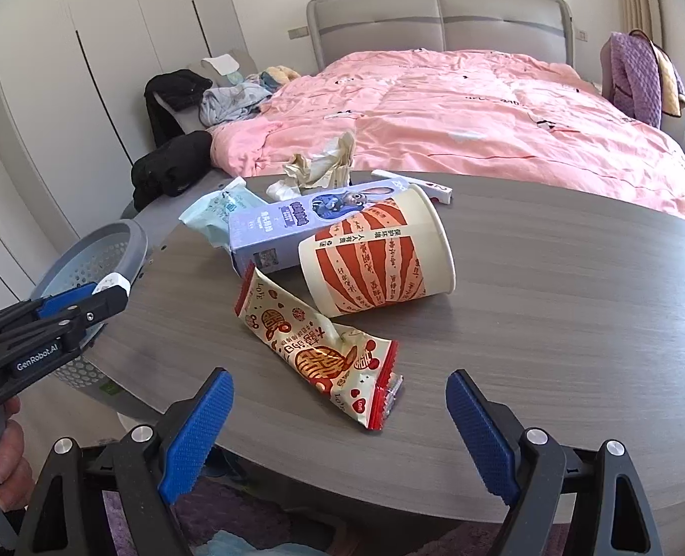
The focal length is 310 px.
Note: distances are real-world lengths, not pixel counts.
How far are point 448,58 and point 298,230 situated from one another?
191.4 centimetres

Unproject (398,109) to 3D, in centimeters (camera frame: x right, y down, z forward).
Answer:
(15.3, -46.0, 74.3)

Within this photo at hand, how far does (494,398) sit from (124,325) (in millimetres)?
316

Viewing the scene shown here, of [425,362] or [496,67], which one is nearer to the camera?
[425,362]

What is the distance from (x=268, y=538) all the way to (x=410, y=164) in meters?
0.689

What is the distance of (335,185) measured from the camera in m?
0.255

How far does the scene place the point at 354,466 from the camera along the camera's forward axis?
13.7 cm

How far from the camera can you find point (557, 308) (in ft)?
0.572

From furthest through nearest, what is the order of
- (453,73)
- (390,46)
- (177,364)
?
(390,46), (453,73), (177,364)

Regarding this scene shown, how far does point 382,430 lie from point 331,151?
219mm

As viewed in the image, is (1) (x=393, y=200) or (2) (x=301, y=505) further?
(2) (x=301, y=505)

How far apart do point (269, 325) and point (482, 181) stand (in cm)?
25.6

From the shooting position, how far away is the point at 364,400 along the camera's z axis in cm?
14.7

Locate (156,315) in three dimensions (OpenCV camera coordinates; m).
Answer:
(-0.170, 0.033, 0.245)

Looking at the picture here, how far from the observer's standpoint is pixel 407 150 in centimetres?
55.8

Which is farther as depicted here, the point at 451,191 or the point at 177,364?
the point at 451,191

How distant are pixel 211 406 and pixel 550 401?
6.66 inches

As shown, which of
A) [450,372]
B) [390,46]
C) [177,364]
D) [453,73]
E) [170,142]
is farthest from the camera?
[390,46]

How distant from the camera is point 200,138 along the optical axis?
0.798 metres

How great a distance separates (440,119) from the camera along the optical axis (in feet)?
2.062

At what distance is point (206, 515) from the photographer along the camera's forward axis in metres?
0.351

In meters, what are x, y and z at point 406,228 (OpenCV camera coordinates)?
(0.034, -0.027, 0.161)

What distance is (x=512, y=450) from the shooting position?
6.3 cm
